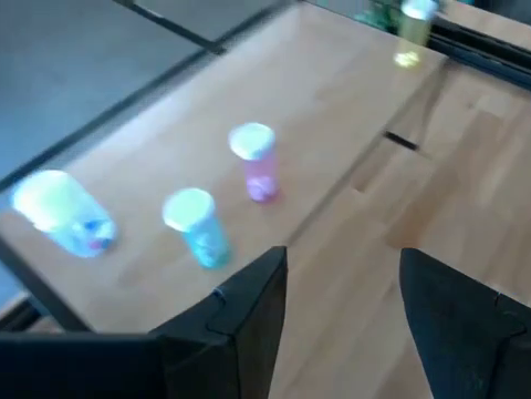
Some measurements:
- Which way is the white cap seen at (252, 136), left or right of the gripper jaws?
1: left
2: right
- 1
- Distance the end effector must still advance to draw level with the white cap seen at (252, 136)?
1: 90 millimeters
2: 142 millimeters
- 2
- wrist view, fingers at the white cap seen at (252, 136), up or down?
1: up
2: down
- 1
